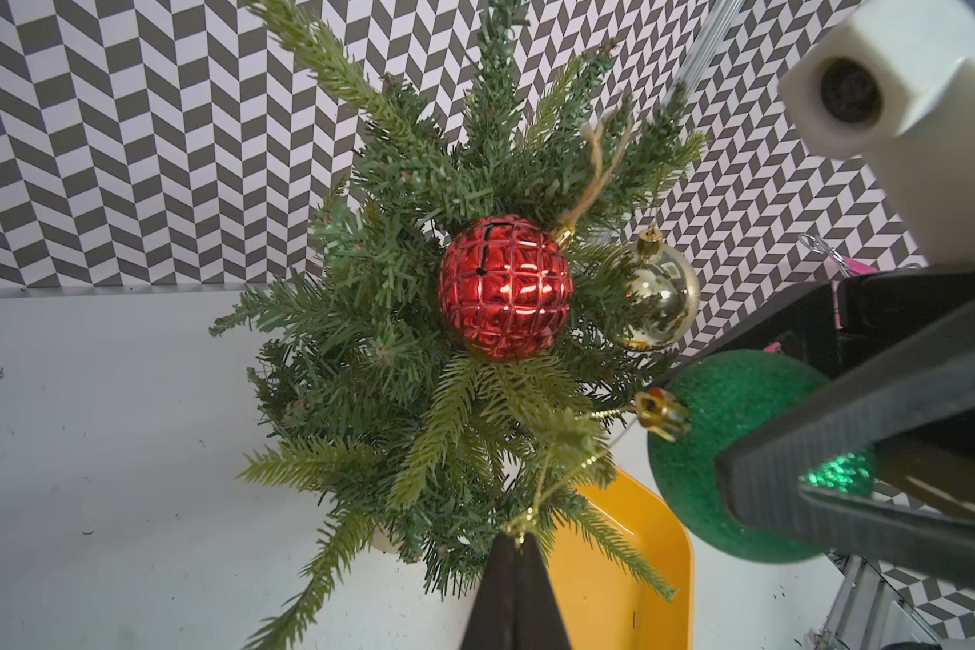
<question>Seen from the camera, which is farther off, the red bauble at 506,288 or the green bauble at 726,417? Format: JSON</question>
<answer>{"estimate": "red bauble"}</answer>
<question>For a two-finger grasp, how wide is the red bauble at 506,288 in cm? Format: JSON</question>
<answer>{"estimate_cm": 5.2}</answer>
